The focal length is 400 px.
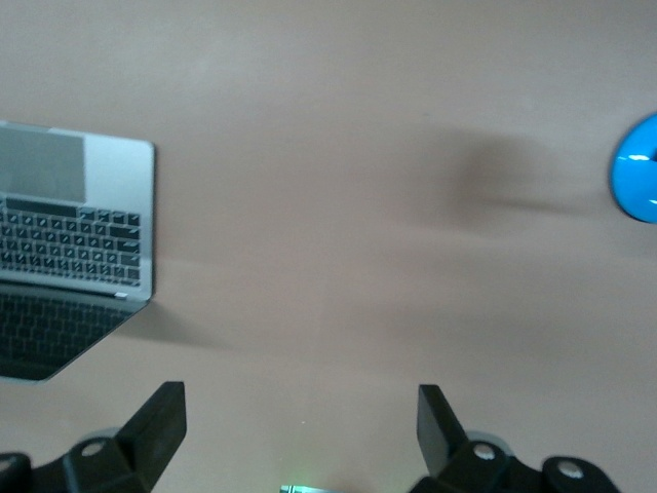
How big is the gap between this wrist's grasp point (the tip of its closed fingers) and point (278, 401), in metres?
0.455

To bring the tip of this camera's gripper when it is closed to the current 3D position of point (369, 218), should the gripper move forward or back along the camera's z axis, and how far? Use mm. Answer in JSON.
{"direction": "forward", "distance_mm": 347}

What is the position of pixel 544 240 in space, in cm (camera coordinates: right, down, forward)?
(27.8, -0.9, 51.4)

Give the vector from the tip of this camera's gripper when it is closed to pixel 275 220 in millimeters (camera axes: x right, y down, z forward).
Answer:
(-61, -96, 349)

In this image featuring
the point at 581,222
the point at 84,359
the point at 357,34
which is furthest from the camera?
the point at 84,359

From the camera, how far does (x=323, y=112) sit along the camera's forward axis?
0.479 metres

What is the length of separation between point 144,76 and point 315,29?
21.2 centimetres

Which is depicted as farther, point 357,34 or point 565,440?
point 565,440

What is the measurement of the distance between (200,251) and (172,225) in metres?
0.048

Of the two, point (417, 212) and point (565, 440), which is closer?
point (417, 212)

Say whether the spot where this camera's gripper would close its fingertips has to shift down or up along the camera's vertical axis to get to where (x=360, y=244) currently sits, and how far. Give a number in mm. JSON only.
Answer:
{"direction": "up", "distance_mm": 64}

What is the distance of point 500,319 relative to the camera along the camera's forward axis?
0.543 metres

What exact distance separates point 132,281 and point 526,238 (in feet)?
1.716

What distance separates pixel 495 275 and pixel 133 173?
484 millimetres

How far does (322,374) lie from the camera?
57.0 centimetres

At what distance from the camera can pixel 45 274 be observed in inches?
20.88

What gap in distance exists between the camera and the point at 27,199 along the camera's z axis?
50.4 centimetres

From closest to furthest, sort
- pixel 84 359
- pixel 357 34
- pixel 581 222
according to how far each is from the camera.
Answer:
pixel 357 34 → pixel 581 222 → pixel 84 359

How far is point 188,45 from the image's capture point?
0.462m

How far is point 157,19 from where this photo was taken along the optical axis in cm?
45.5

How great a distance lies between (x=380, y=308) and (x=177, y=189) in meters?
0.309

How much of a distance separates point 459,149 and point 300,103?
0.202 m

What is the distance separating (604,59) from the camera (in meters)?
0.458

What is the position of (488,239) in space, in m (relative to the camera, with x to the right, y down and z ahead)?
(0.204, -0.011, 0.515)

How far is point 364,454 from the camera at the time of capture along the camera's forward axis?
0.605 m

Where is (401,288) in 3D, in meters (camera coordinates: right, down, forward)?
(0.095, 0.054, 0.534)

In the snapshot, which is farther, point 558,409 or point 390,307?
point 558,409
